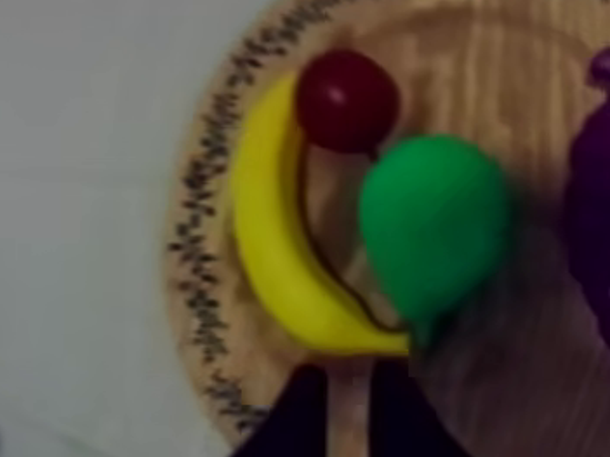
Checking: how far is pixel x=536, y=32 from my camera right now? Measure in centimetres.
Around 30.1 centimetres.
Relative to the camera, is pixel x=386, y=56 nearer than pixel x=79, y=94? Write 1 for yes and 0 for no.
1
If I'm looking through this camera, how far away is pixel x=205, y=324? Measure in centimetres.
Around 35.9 centimetres.
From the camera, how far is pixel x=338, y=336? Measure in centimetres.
Around 30.8 centimetres.
